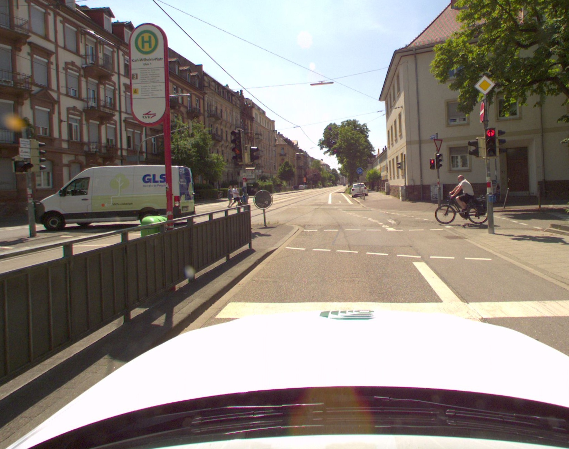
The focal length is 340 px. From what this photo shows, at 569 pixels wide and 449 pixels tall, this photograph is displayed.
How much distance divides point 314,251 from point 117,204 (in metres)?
10.2

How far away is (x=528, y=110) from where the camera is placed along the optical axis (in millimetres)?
17143

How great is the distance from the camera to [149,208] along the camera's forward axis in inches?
587

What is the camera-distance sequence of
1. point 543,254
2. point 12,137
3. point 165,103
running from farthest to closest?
1. point 12,137
2. point 543,254
3. point 165,103

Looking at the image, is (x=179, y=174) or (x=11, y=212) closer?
(x=179, y=174)

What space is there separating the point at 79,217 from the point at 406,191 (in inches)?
709

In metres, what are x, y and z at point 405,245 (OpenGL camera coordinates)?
(3.07, -0.54, -8.17)

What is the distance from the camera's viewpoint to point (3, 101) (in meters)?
24.6

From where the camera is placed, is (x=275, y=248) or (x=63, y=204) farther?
(x=63, y=204)

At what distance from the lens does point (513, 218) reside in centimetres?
1122

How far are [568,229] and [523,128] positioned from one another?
1320 cm

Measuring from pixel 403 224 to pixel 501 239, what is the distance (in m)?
4.10

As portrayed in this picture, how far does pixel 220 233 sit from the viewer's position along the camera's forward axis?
6.42 m

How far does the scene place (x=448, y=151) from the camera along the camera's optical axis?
20.3 meters

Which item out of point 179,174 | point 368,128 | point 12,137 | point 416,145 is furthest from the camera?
point 368,128

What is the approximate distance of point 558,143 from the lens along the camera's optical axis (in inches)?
646

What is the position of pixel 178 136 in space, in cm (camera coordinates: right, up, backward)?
(-1146, 982, -3909)

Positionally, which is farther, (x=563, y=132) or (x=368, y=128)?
(x=368, y=128)

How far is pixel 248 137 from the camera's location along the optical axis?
73307mm

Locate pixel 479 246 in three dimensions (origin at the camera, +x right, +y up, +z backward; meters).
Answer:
(4.62, -0.55, -7.40)

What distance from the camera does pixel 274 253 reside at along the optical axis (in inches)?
306

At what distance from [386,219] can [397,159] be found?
604 inches

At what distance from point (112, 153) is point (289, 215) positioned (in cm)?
2265
